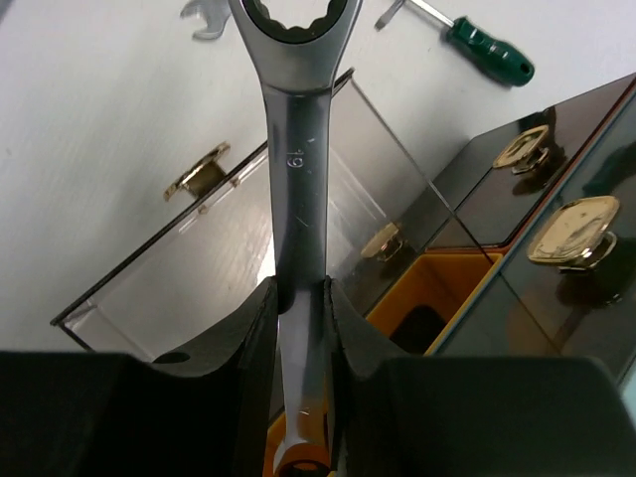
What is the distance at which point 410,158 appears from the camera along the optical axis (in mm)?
359

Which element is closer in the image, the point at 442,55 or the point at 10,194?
the point at 10,194

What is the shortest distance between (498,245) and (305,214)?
0.127 m

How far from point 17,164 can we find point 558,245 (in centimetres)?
31.4

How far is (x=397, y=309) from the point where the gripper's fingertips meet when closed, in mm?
118

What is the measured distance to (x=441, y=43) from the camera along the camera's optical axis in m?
0.376

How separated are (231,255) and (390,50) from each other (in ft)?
0.774

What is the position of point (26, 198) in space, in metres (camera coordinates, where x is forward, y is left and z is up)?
(0.254, 0.193, 0.030)

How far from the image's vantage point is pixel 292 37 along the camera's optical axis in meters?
0.098

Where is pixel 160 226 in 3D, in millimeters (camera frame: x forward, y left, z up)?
(283, 115, 13)

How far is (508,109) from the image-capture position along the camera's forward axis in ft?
1.323

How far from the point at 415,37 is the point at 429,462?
16.02 inches

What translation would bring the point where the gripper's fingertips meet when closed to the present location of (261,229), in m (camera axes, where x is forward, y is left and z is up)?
(0.160, 0.038, 0.029)

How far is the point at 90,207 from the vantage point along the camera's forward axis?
0.267 metres

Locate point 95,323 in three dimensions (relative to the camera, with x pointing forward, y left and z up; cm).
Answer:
(26.6, 15.3, -5.5)

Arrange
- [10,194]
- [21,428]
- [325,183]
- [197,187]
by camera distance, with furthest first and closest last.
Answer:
[10,194]
[197,187]
[325,183]
[21,428]

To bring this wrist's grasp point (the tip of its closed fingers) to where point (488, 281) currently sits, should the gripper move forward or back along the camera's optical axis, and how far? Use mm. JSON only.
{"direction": "forward", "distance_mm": 39}

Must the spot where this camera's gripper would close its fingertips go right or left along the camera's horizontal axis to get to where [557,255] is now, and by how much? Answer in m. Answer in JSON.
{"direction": "right", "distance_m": 0.099}

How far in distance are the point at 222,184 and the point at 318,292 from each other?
7.5 centimetres

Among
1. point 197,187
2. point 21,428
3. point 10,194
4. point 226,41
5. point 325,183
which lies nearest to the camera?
point 21,428

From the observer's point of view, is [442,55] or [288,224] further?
[442,55]

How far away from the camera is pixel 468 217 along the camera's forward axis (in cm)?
25.2

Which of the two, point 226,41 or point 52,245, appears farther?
point 226,41

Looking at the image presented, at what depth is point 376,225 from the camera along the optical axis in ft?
1.130

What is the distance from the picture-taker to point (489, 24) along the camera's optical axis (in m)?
0.398

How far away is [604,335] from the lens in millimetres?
125

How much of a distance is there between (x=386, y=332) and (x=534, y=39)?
15.01 inches
